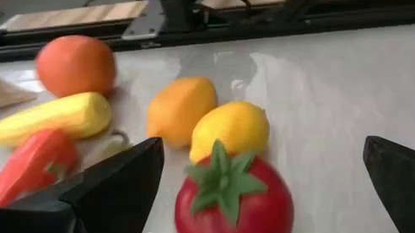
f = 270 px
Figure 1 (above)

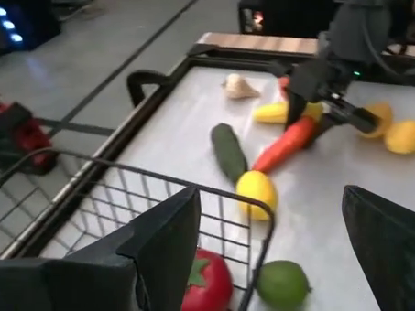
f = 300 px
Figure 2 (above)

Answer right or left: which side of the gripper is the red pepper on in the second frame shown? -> right
